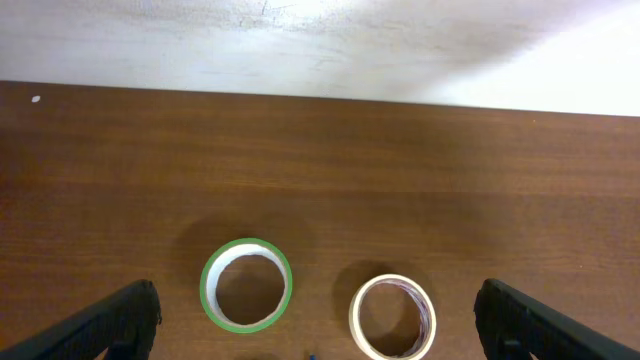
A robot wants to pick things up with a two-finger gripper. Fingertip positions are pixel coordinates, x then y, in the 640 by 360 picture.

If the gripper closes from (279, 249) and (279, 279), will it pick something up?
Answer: No

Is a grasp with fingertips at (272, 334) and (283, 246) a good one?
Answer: Yes

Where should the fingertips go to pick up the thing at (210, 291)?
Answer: [[267, 273], [291, 254]]

